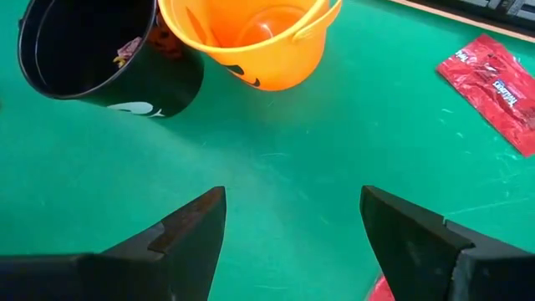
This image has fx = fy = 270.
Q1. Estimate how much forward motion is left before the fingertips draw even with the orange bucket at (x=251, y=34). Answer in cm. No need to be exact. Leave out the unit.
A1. 25

